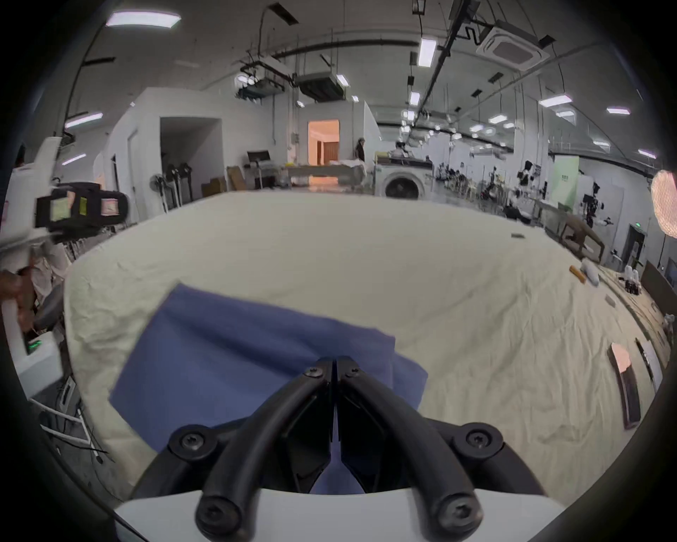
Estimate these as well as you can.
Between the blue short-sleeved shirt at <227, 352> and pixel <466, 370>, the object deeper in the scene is pixel <466, 370>.
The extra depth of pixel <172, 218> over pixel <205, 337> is 0.560 meters.
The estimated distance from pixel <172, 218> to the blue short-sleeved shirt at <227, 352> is 0.936 meters.
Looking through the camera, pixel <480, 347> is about 0.169 meters away.
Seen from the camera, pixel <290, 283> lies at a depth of 0.273 meters.
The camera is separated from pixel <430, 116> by 5.522 meters.
